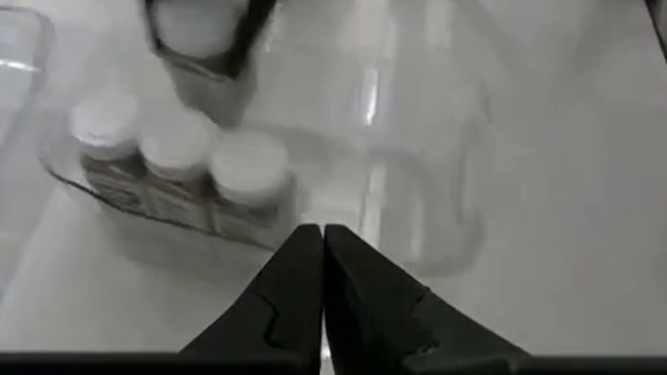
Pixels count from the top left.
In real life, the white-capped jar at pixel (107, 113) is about 8cm long.
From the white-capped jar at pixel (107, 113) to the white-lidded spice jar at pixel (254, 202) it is 11cm.
